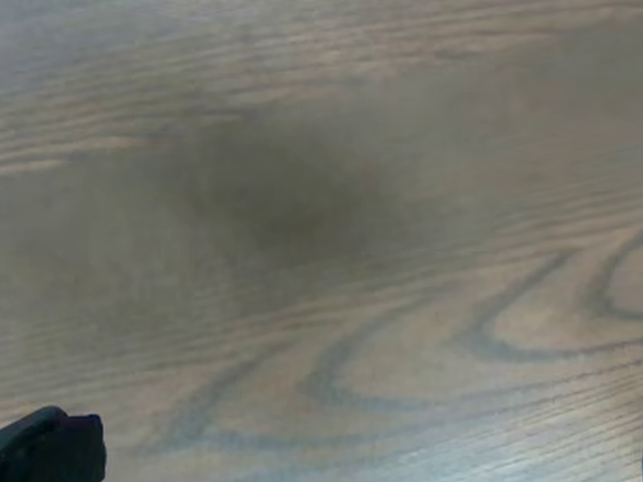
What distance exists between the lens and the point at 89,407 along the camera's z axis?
1.383ft

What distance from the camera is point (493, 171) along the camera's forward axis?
0.458m

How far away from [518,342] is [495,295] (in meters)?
0.036

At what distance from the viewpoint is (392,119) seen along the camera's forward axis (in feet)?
1.565

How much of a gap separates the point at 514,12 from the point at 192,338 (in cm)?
37.2

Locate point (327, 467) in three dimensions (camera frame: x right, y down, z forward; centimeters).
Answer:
(0.5, 14.8, 40.0)

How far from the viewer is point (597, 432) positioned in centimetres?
39.5

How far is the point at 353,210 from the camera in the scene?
0.455 m

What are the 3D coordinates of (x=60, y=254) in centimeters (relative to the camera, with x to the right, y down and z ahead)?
(-18.6, 0.9, 45.7)

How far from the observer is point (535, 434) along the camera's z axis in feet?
1.305

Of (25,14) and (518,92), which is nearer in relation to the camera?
(518,92)

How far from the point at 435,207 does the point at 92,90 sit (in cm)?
28.6

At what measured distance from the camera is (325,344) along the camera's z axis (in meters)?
0.425

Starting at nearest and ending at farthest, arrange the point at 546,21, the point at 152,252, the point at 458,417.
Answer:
the point at 458,417
the point at 152,252
the point at 546,21

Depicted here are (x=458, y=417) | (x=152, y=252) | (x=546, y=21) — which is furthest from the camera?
(x=546, y=21)

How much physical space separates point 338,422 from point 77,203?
0.819 ft

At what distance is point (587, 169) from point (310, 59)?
0.239 metres

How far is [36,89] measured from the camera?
50.2cm

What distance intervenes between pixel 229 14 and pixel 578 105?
29.8cm

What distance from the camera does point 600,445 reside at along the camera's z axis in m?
0.393

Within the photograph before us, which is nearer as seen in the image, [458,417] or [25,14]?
[458,417]

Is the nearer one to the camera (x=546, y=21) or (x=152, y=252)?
(x=152, y=252)

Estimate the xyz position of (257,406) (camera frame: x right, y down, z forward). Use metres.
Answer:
(-0.041, 0.110, 0.415)
